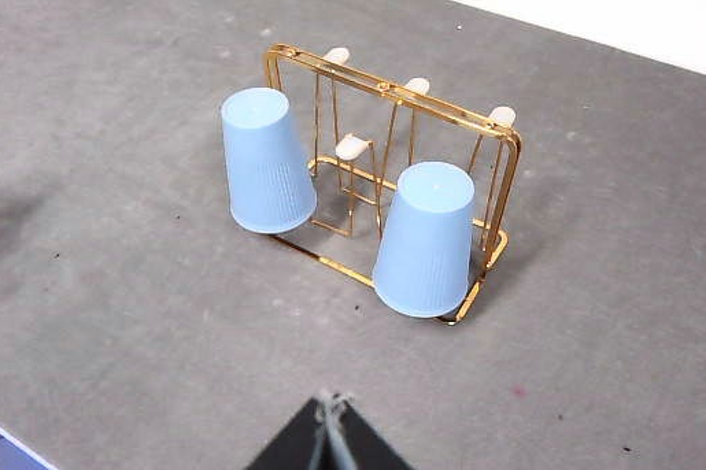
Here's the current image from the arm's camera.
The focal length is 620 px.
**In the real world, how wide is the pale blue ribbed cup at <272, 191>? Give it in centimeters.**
6.6cm

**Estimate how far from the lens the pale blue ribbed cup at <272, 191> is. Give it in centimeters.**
52.7cm

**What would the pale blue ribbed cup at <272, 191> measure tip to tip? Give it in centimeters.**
12.2cm

